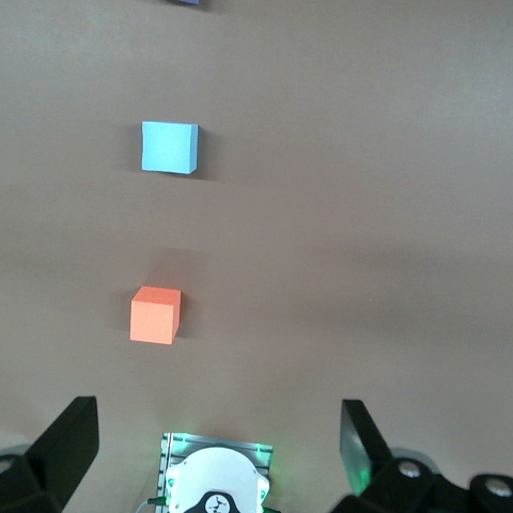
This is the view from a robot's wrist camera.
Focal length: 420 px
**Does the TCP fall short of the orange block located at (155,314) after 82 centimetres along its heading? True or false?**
False

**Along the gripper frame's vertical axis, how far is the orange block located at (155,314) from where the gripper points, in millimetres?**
69 millimetres down.

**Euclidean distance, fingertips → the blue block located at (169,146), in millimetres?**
411 millimetres.

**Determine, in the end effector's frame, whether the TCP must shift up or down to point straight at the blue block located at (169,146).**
Up.

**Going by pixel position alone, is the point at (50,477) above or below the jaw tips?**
Below.

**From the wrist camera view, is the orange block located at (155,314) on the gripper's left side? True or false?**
True

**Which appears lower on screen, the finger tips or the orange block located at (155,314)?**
The finger tips.

